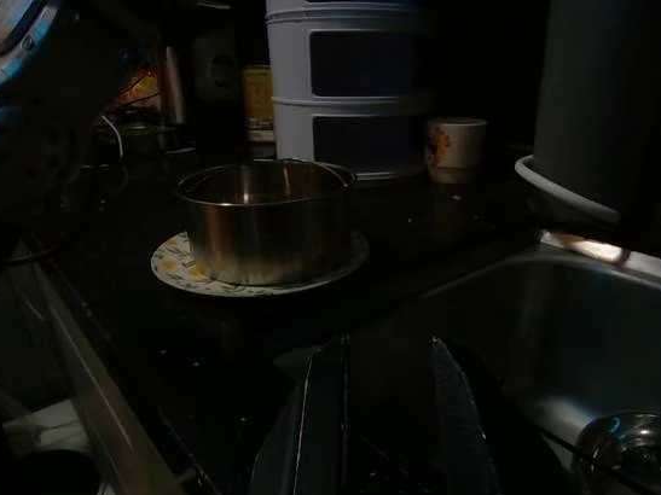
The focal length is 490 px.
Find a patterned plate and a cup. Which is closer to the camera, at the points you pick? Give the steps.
Patterned plate: at (174, 266), depth ≈ 42.5 cm
Cup: at (456, 139), depth ≈ 66.9 cm
Comparison: 42.5 < 66.9
Closer to the camera: patterned plate
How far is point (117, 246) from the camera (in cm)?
49.0
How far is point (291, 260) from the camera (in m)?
0.39
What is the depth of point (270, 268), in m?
0.39
